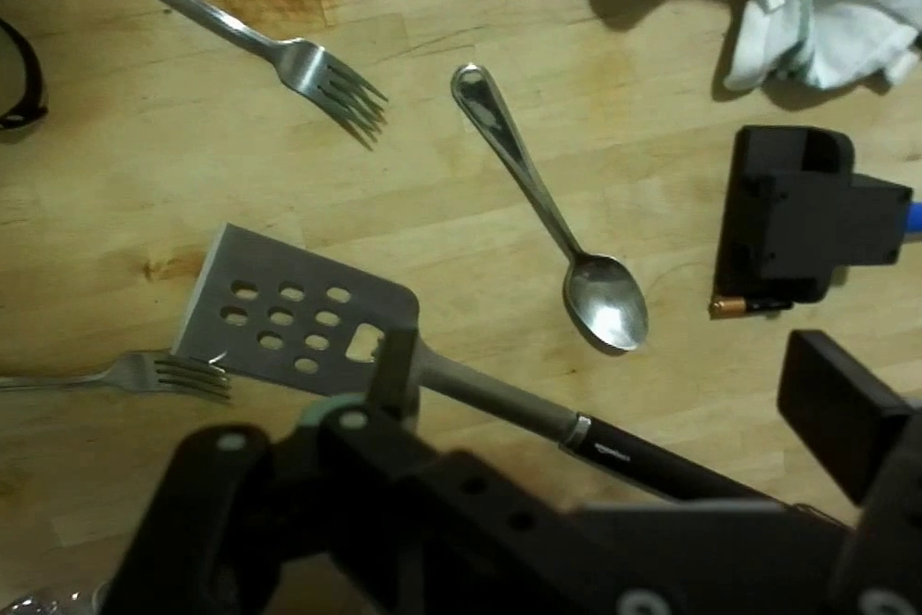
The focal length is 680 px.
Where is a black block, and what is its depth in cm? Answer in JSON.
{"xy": [808, 216], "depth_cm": 37.3}
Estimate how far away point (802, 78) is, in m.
0.37
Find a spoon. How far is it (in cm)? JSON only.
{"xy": [558, 227], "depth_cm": 40.1}
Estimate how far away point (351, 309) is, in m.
0.41
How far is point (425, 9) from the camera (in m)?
0.36
